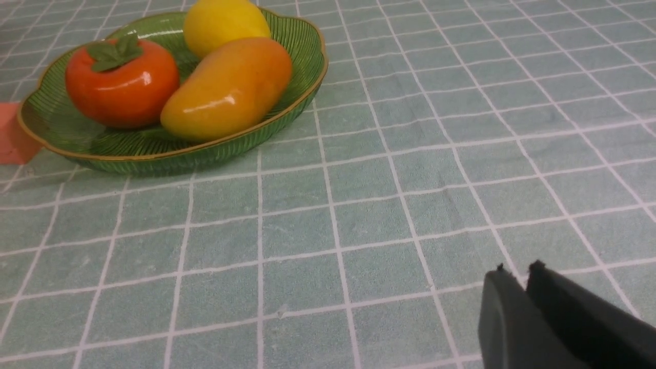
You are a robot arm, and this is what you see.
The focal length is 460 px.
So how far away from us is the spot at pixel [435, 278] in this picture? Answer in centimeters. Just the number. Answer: 25.9
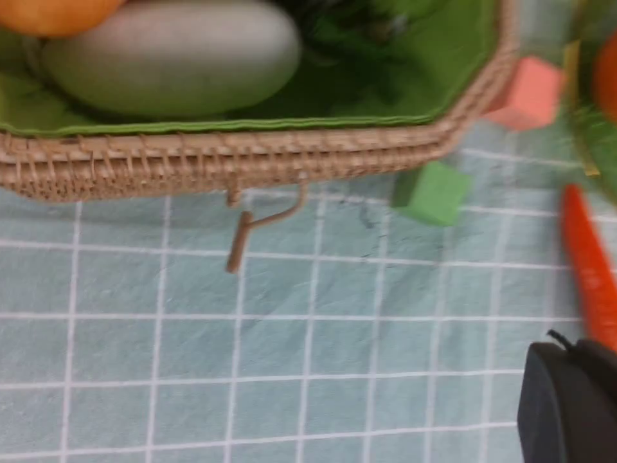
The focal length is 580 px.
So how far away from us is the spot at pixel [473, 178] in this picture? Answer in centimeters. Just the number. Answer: 40.9
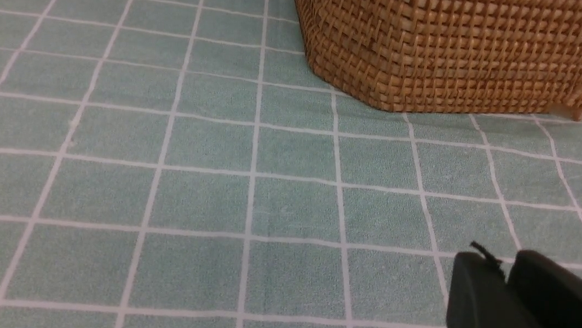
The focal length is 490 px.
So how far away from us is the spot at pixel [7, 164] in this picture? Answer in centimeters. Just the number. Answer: 23.8
